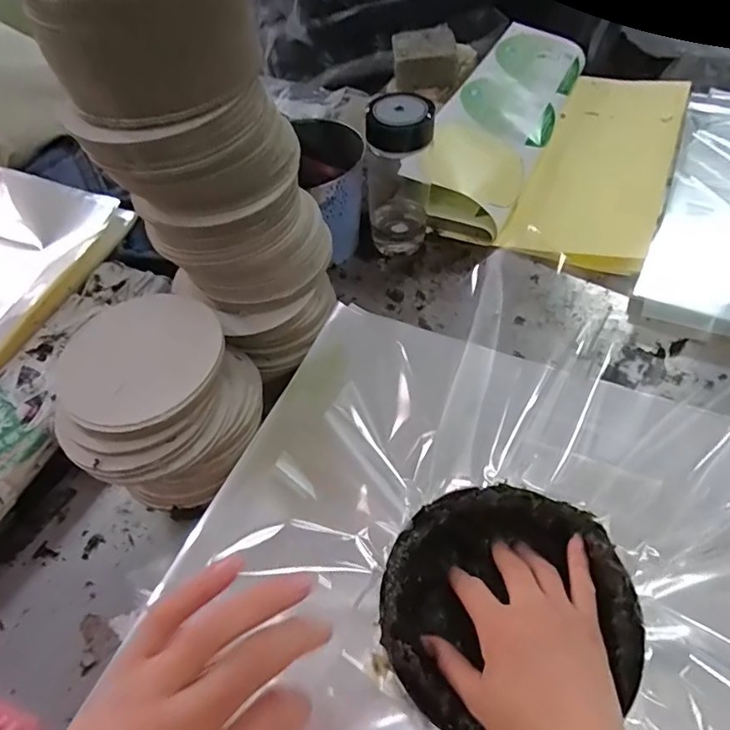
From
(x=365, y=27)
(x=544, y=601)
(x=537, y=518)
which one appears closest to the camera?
(x=544, y=601)

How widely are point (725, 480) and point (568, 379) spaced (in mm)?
130

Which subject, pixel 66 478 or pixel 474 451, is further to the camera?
pixel 66 478

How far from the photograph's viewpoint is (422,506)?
403mm

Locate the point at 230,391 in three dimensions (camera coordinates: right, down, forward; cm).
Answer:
(-12.6, 2.5, 48.7)

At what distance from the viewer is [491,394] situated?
409mm

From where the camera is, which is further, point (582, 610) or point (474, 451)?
point (474, 451)

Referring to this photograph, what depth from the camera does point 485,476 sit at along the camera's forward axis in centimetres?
40.8

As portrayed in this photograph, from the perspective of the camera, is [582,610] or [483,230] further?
[483,230]

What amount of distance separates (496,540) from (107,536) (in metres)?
0.363

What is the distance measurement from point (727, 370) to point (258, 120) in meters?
0.532

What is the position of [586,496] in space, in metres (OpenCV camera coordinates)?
(0.164, 0.097, 0.390)

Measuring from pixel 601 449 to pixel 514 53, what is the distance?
2.526ft

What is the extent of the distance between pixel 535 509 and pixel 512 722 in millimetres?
145

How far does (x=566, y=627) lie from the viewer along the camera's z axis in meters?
0.320

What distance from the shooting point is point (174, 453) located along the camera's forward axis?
44.9 centimetres

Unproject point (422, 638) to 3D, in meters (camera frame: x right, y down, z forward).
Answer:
(0.040, 0.192, 0.365)

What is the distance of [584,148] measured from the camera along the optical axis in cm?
81.9

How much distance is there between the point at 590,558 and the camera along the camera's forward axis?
363mm

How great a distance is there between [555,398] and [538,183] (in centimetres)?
47.8

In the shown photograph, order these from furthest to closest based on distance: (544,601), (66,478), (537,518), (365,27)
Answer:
(365,27), (66,478), (537,518), (544,601)

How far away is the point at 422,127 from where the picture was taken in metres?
0.573

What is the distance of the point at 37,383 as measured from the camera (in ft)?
1.772
